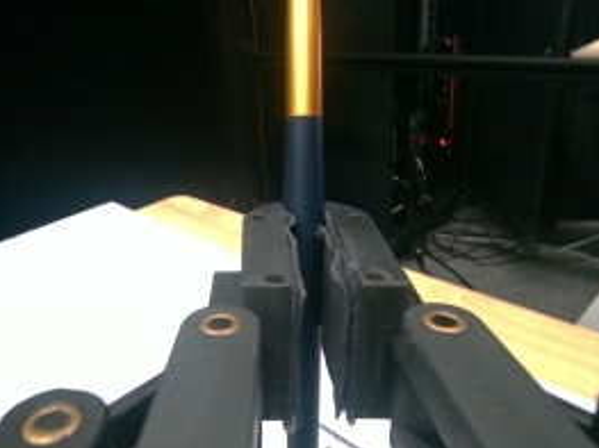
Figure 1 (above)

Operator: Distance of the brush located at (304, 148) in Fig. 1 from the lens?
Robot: Roughly 0.10m
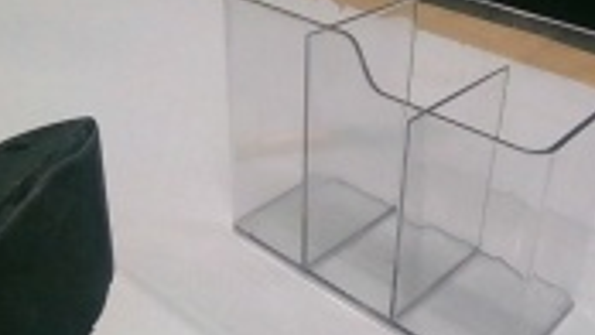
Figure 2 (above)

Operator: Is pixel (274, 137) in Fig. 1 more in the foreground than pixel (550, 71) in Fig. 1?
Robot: No
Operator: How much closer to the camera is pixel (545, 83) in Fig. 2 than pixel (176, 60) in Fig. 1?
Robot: 1.05m
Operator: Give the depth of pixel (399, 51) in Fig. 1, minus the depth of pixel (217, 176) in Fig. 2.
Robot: 1.41m
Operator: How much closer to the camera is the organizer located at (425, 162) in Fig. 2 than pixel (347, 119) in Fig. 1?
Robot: 1.34m
